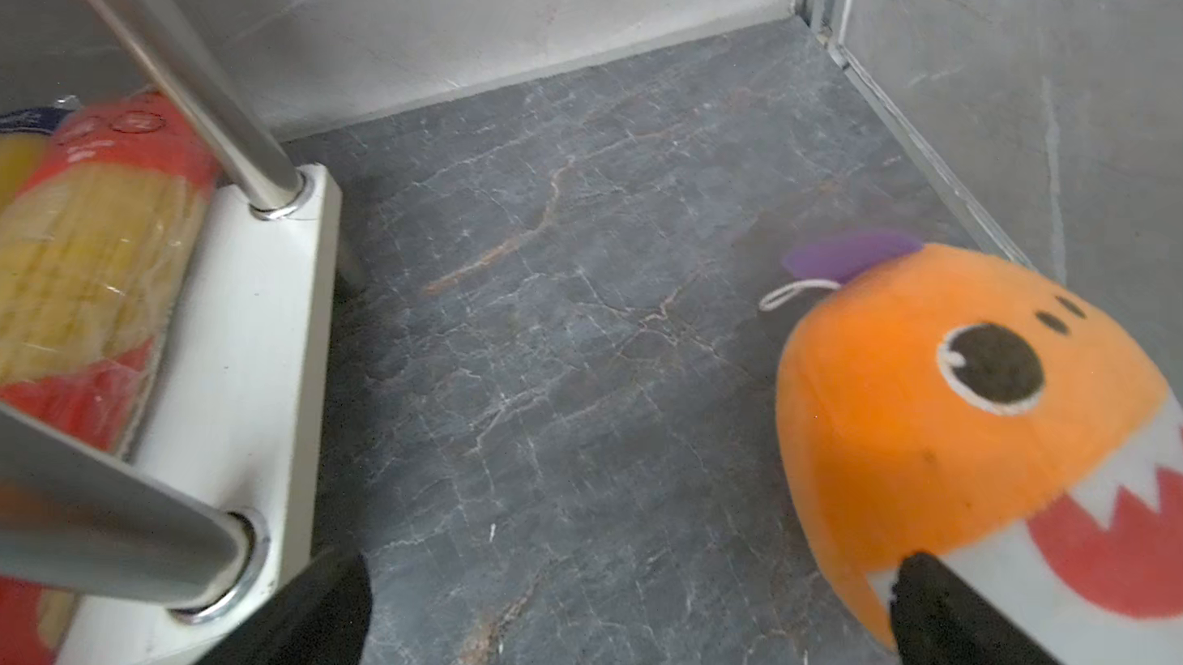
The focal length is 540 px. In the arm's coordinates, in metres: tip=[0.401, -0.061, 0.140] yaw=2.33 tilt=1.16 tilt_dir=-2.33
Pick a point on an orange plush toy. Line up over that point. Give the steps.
Orange plush toy: at (984, 430)
Where the gripper would land: (664, 662)
Error right in the picture ≈ 0.085 m
Error up in the picture ≈ 0.033 m
Picture right, in the arm's axes = (cos(yaw), sin(yaw)) = (cos(2.33), sin(2.33)) = (-0.688, 0.725)
Picture up, in the arm's axes = (-sin(yaw), cos(yaw)) = (-0.725, -0.688)
Move = error right * picture right + error up * picture up = 0.085 * (-0.688, 0.725) + 0.033 * (-0.725, -0.688) = (-0.082, 0.039) m
Target = tip + move = (0.401, -0.061) + (-0.082, 0.039) = (0.319, -0.022) m
Length of the move = sqrt((-0.082)^2 + 0.039^2) = 0.091 m
Lined up before moving (within 0.02 m)? 0.091 >= 0.02, so no
